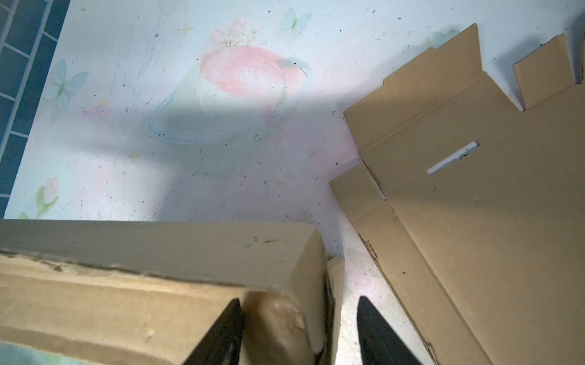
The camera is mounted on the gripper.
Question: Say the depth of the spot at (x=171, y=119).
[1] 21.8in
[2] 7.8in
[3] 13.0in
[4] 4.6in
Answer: 3

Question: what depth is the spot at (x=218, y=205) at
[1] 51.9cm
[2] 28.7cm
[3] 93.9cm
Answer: 2

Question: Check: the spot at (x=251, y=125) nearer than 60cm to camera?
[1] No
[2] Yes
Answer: 2

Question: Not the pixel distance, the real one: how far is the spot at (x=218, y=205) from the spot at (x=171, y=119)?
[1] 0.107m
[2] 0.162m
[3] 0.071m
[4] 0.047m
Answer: 2

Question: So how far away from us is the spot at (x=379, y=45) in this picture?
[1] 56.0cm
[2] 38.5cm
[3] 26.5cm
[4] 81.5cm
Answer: 3

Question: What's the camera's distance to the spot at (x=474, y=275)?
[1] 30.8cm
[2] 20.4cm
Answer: 2

